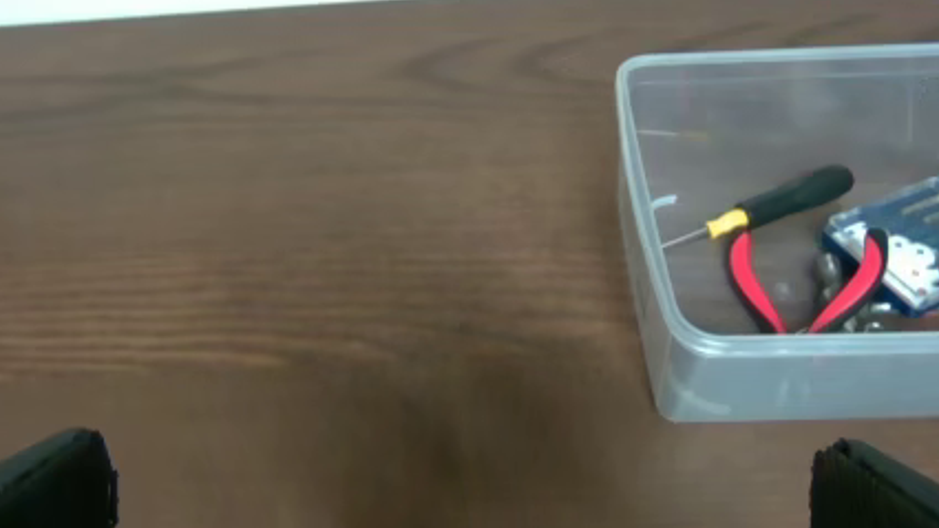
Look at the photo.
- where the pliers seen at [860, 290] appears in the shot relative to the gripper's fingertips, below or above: above
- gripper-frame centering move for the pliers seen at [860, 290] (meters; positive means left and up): [-0.205, -0.122]
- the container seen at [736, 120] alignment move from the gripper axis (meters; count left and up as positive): [-0.161, -0.060]
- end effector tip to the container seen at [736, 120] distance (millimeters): 376
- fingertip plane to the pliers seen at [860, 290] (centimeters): 24.5
